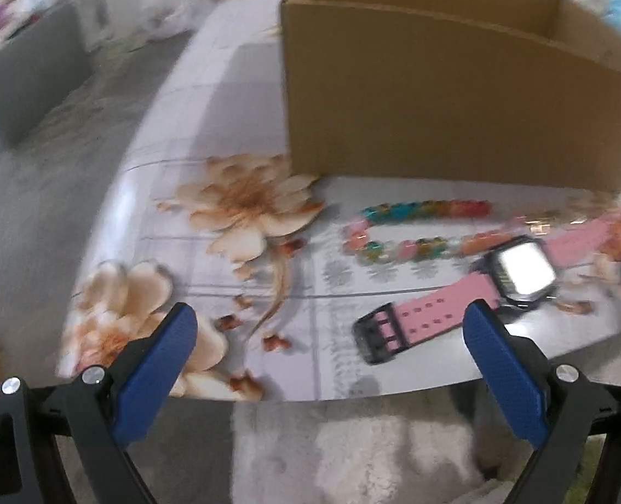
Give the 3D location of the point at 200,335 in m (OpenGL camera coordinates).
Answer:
(-0.059, -0.046, -0.171)

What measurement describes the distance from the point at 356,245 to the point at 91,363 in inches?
6.97

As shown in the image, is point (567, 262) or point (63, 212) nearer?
point (567, 262)

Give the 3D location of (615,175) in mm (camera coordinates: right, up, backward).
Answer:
(289, 63, -215)

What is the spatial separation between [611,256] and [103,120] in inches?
54.82

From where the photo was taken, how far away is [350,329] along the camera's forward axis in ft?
0.589

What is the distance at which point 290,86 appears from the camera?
17.3cm

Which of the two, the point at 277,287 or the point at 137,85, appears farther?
the point at 137,85

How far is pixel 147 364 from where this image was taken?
0.080m

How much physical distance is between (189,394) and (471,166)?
0.235 m

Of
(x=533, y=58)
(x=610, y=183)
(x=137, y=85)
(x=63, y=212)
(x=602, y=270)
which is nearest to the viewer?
(x=533, y=58)

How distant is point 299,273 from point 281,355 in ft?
0.167

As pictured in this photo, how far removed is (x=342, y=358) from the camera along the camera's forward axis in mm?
172

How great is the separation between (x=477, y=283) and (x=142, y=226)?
0.716ft

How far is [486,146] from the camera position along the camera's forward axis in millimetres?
204

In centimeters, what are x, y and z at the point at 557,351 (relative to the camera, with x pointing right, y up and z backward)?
(15.4, -6.9, -16.5)

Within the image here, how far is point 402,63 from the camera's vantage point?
15.7cm

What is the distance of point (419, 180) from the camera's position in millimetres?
234

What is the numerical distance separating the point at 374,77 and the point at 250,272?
0.133 meters

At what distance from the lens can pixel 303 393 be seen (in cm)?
16.1

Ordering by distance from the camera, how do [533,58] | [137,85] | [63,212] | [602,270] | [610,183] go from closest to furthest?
[533,58] → [602,270] → [610,183] → [63,212] → [137,85]

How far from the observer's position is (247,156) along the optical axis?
9.59 inches

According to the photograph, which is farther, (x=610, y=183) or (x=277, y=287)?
(x=610, y=183)
